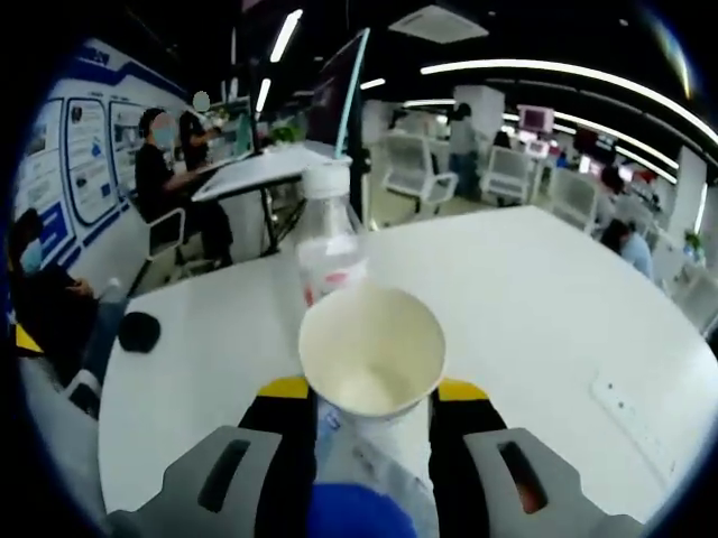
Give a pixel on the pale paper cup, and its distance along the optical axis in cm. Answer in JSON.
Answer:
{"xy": [371, 350], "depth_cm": 13.6}

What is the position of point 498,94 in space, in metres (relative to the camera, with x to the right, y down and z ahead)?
(2.658, -3.693, 3.344)

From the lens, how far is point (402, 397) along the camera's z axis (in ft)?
0.403

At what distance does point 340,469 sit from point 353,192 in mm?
550

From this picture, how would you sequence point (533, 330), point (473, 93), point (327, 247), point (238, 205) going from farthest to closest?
point (473, 93) > point (238, 205) > point (533, 330) > point (327, 247)

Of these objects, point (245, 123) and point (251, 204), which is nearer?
point (245, 123)

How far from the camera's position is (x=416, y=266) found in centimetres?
37.0

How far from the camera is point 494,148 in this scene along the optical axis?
2023mm

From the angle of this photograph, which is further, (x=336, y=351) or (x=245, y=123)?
(x=245, y=123)

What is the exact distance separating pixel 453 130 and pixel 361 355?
11.259ft

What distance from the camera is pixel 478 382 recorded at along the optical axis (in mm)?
200

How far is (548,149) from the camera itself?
7.047ft

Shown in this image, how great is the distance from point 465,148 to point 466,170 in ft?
1.048

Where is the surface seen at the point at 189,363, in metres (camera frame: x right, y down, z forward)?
(-0.209, 0.105, 0.202)

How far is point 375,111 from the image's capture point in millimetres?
3769

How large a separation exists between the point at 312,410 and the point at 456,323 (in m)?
0.229

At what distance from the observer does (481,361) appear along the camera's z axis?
0.221m

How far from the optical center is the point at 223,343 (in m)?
0.234
